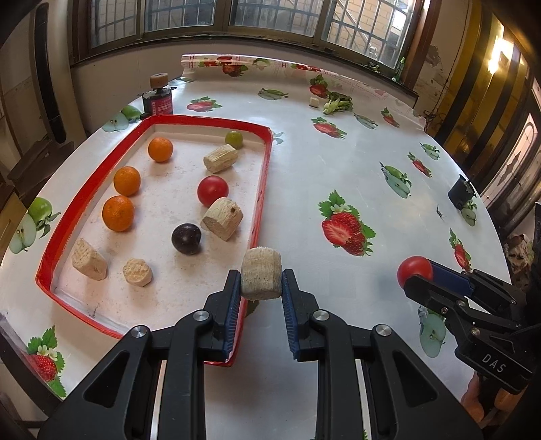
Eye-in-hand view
What's the distance from my viewpoint to pixel (207, 244), in cm? Tell me briefly.
Answer: 19.2 cm, roughly.
I want to know how far pixel (200, 144) is from the camera. [cm] Tell me briefly.
Answer: About 28.5 cm from the camera.
Which of pixel (412, 297) and pixel (215, 323) is at the front, depth-wise? Tell me briefly.
Answer: The nearer one is pixel (215, 323).
depth of pixel (298, 141) relative to pixel (196, 272), how much more
[cm] Tell me briefly.
Answer: About 15.7 cm further away.
How far is pixel (207, 244) away from pixel (386, 183), in cm? Tell me briefly.
Answer: That's roughly 30.5 cm.
What's the distance from my viewpoint to pixel (386, 183), in cm? Tell me briefly.
Answer: Depth: 30.7 cm.
Taking depth into account, what's the distance between pixel (412, 297) and pixel (298, 141), in cm? Tell me briefly.
Answer: approx 29.2 cm
